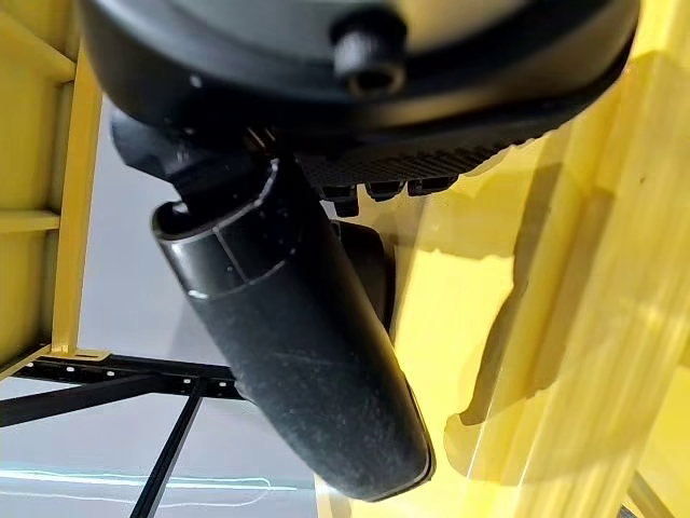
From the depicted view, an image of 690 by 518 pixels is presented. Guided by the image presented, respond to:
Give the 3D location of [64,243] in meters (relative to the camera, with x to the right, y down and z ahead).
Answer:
(-0.369, -0.027, 0.433)

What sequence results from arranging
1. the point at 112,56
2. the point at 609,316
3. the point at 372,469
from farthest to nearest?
the point at 609,316 → the point at 372,469 → the point at 112,56

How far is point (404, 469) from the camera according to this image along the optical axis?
0.082 m

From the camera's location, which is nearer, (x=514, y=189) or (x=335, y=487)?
(x=335, y=487)

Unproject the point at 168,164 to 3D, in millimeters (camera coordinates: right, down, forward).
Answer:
(-31, -18, 58)

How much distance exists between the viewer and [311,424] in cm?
7.1

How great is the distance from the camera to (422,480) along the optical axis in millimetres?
86

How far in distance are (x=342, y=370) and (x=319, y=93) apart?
0.051 m

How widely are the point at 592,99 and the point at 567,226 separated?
5.5cm

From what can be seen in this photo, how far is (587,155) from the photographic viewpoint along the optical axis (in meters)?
0.103

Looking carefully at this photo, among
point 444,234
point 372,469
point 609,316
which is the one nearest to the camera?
point 372,469

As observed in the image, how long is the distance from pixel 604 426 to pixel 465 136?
0.115 meters

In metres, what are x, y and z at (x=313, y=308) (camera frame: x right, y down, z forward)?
(-0.006, 0.008, 0.062)

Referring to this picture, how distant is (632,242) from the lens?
10.2 centimetres

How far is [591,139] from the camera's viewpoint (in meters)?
0.102

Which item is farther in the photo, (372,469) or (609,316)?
(609,316)

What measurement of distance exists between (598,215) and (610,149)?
20 millimetres

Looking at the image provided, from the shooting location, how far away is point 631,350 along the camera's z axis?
4.23 inches

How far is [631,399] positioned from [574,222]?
65 mm

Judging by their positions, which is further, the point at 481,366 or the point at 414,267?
the point at 414,267

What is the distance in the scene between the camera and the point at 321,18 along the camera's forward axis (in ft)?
0.144

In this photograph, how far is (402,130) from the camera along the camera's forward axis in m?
0.058

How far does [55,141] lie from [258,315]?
521mm
